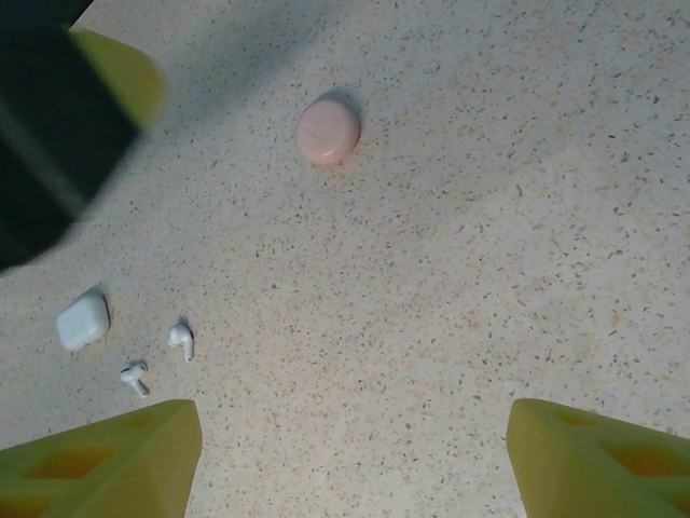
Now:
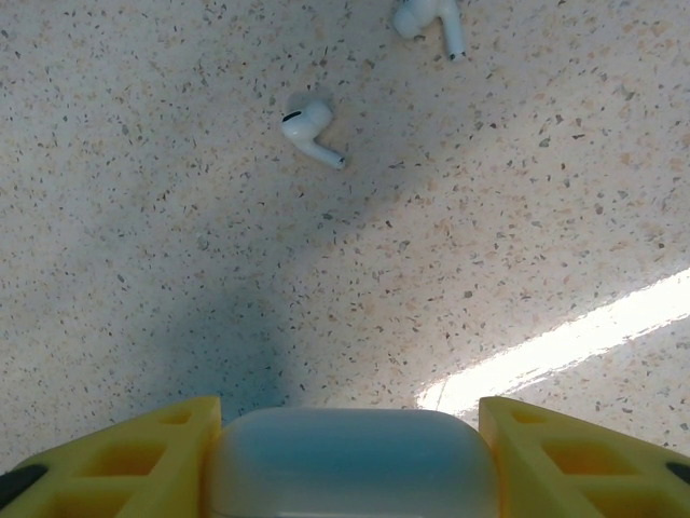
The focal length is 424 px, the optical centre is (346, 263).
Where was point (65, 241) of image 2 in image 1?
[32, 402]
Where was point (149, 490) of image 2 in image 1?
on the gripper
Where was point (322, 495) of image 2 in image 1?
out of view
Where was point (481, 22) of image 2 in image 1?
[201, 346]
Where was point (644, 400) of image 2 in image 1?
out of view
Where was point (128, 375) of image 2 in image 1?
hidden
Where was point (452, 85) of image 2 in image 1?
[190, 370]
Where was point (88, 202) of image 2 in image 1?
[48, 385]
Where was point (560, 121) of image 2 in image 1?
[225, 397]
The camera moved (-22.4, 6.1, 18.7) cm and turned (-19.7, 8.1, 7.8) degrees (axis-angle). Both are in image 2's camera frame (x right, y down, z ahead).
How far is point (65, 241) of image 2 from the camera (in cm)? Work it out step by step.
Match in image 1: (32, 402)
Lens distortion: small
With the camera's turn undone = (32, 402) rotated by (19.7, -8.1, -7.8) degrees = (-30, 306)
Parallax in x = -30 − 65 = -95 px
Pixels from centre = -30 − 346 = -376 px
Depth = (focal length × move right − pixels from centre × move ahead) ÷ parallax = (424 × (-22.4) − (-376) × 18.7) ÷ (-95) = (-9497.6 − (-7031.2)) ÷ (-95) = -2466.4 ÷ (-95) = 26.0 cm
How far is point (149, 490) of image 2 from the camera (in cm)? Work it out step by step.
Match in image 1: it moves with the camera, so can't triangulate
Depth ≈ 6.0 cm
